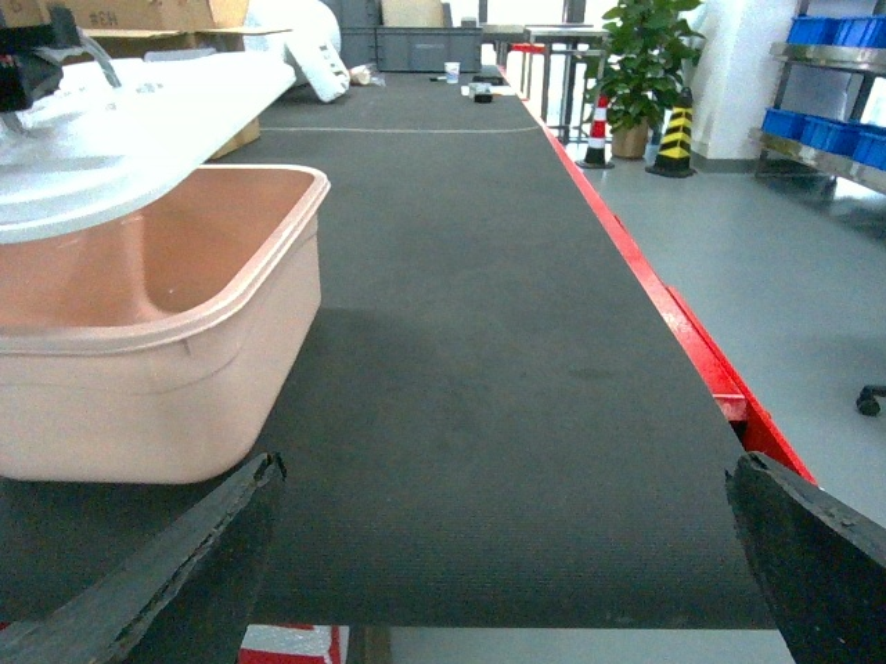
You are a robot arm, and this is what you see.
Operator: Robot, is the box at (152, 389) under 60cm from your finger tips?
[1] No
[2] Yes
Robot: 2
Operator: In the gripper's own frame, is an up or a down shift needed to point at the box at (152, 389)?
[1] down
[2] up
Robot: 1
